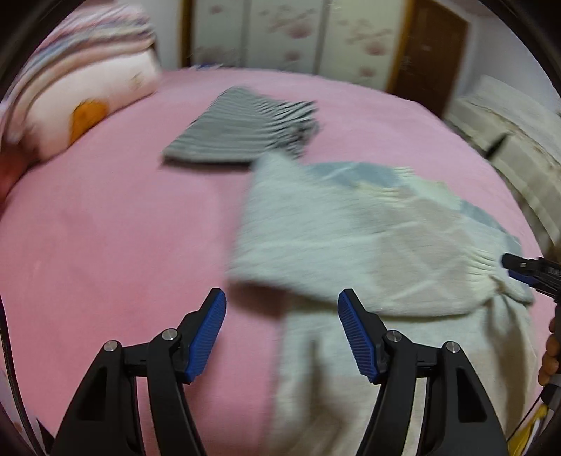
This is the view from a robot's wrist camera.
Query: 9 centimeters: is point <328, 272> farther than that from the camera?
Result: yes
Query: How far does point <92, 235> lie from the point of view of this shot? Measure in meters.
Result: Somewhere near 0.198 meters.
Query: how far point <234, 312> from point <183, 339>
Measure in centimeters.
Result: About 9.9 centimeters.
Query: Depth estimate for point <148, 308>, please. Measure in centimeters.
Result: The camera is 16.1 centimeters from point <148, 308>.
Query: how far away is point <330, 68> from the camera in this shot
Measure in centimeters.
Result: Looks like 153.0 centimeters.
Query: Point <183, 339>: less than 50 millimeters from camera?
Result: no
